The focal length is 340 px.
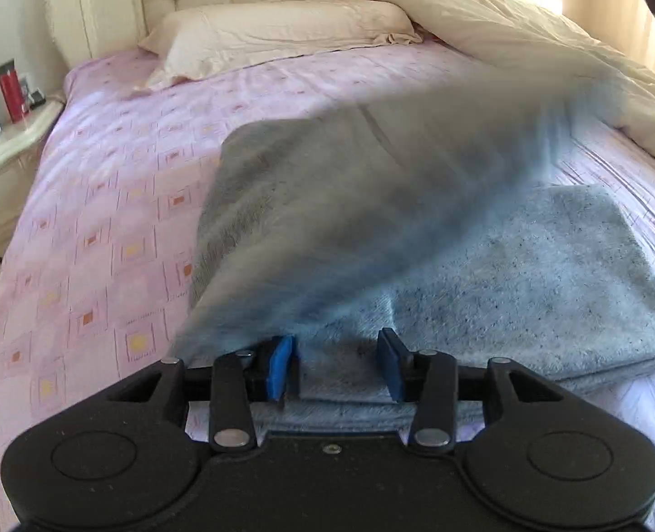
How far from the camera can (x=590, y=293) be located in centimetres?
15.1

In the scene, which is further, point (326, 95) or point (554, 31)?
point (554, 31)

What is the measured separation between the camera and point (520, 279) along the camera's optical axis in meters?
0.155

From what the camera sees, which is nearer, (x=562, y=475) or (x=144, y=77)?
(x=562, y=475)

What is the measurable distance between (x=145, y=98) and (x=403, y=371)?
54.5 cm

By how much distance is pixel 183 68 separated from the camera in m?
0.508

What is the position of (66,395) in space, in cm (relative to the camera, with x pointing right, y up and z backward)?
(-13.7, -6.8, -12.9)

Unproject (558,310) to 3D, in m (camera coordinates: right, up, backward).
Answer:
(0.119, -0.023, -0.145)

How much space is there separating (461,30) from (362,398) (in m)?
0.811

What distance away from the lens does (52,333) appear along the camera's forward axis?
148 mm

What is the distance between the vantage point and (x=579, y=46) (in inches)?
22.55

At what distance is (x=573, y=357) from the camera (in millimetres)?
126

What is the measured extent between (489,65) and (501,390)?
744mm

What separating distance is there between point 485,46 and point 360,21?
0.946 ft

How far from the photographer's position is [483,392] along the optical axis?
0.088 m

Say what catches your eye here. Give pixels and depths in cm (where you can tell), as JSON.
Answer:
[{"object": "pink bed sheet", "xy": [103, 218], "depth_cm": 21.7}, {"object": "pants", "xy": [376, 177]}, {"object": "red bottle", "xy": [11, 89]}, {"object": "cream pillow", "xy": [276, 32], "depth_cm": 56.3}, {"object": "rumpled duvet", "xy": [557, 68]}]

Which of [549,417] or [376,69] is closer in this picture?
[549,417]

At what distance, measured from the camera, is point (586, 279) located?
6.19 inches
